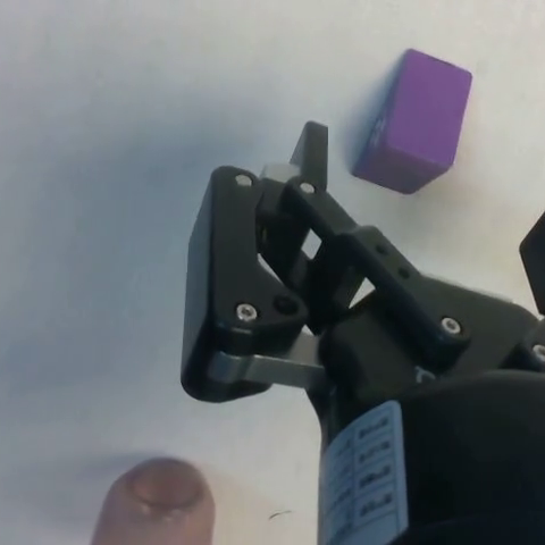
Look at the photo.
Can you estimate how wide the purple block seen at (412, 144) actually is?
Something like 3.3cm.
